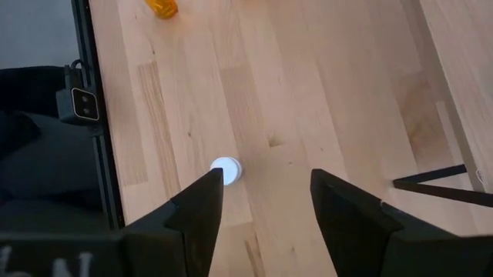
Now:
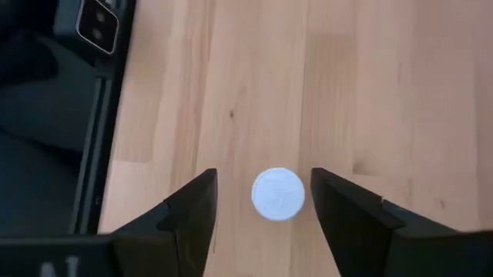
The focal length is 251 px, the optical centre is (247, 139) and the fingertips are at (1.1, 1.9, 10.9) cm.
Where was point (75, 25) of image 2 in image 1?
[73, 111]
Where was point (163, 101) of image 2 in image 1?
[143, 139]
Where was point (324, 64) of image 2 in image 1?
[235, 87]
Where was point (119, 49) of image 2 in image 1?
[101, 114]
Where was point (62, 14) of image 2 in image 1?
[61, 105]
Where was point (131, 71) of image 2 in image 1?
[114, 126]
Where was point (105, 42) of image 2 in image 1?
[92, 114]
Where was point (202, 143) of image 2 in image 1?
[176, 157]
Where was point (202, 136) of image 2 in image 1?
[175, 153]
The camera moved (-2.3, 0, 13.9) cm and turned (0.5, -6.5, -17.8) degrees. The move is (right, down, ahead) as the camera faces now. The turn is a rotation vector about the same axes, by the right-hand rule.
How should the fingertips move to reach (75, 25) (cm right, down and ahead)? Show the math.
In image 1: (73, 111)
Lens distortion: small
Without the rotation = (73, 111) rotated by (-0.5, 6.5, 17.8) degrees = (127, 71)
Shift in x = 127 - 75 = 52 px
Pixels from centre = 127 - 247 = -120 px
Depth = (focal length · move right - pixels from centre · move ahead) / shift = (251 · (-2.3) - (-120) · 13.9) / 52 = (-577.3 - (-1668)) / 52 = 1090.7 / 52 = 21.0 cm
Right of the camera ≈ -14.6 cm
Down from the camera ≈ -9.6 cm
Offset = (right, down, depth) - fingertips = (-14.6, -9.6, 21.0) - (1.1, 1.9, 10.9) = (-15.7, -11.5, 10.1) cm
Between the fingers? no
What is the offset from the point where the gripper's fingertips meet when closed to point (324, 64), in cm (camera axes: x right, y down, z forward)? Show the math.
In image 1: (235, 87)
Lens distortion: small
Without the rotation = (235, 87) rotated by (-0.5, 6.5, 17.8) degrees = (279, 92)
Shift in x = 279 - 324 = -45 px
Pixels from centre = 279 - 247 = 32 px
Depth = (focal length · move right - pixels from centre · move ahead) / shift = (251 · (-2.3) - 32 · 13.9) / (-45) = (-577.3 - 444.8) / (-45) = -1022.1 / (-45) = 22.7 cm
Right of the camera = (x - centre x) · depth / focal length = (324 - 247) · 22.7 / 251 = 7.0 cm
Down from the camera = (y - centre y) · depth / focal length = (64 - 139) · 22.7 / 251 = -6.8 cm
Offset = (right, down, depth) - fingertips = (7.0, -6.8, 22.7) - (1.1, 1.9, 10.9) = (5.9, -8.7, 11.8) cm
Between the fingers? no
